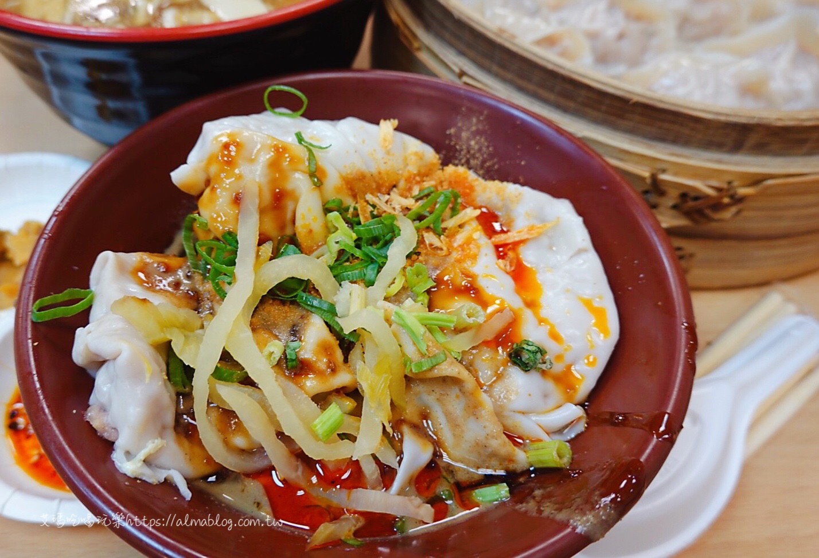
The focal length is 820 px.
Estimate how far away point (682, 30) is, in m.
0.265
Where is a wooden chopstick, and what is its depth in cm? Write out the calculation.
Position in the image: (744, 331)
Opposite edges: (696, 373), (784, 298)
Apparent span = √((784 - 696)² + (373 - 298)²) = 116 px
Real span ≈ 3.2 cm
Distance = focal length × real span / apparent span = 820 × 3.2 / 116 = 22.6 cm
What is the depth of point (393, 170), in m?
0.185
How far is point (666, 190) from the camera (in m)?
0.204
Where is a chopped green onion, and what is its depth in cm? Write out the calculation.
Position in the image: (61, 309)
Opposite edges: (31, 313), (93, 294)
Apparent span = √((93 - 31)² + (313 - 294)²) = 65 px
Real span ≈ 1.2 cm
Distance = focal length × real span / apparent span = 820 × 1.2 / 65 = 15.1 cm
